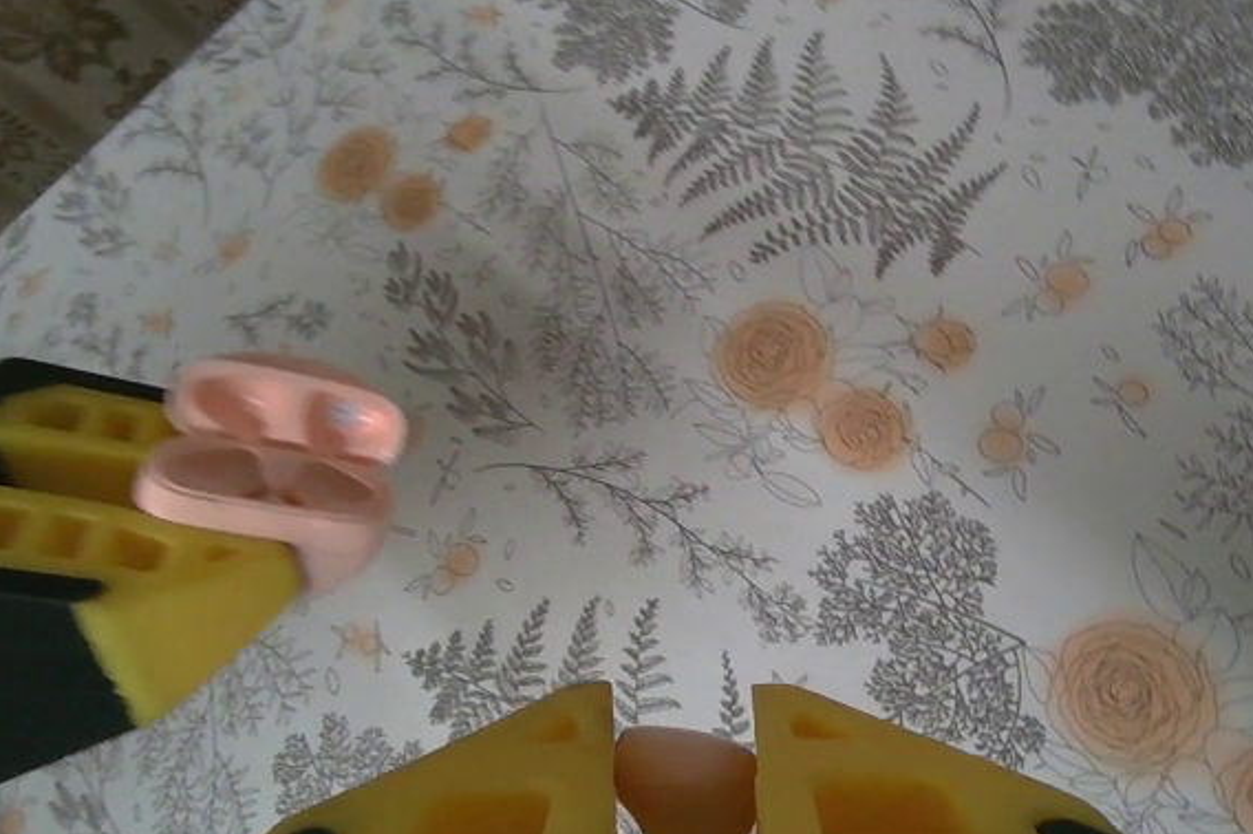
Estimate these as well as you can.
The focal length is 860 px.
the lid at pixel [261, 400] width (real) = 1.9 cm
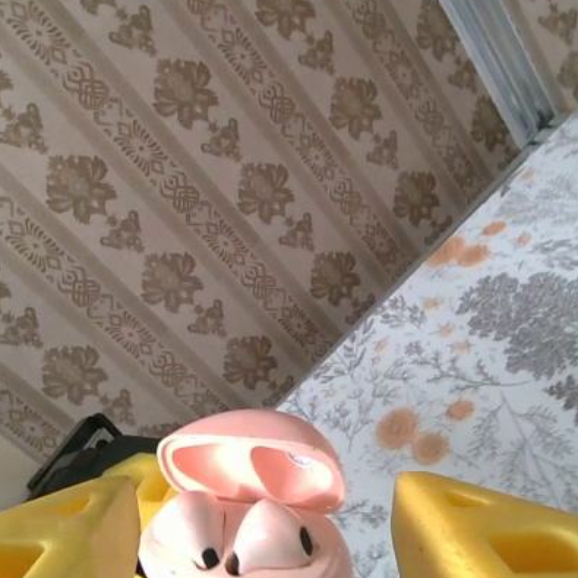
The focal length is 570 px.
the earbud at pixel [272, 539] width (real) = 1.5 cm
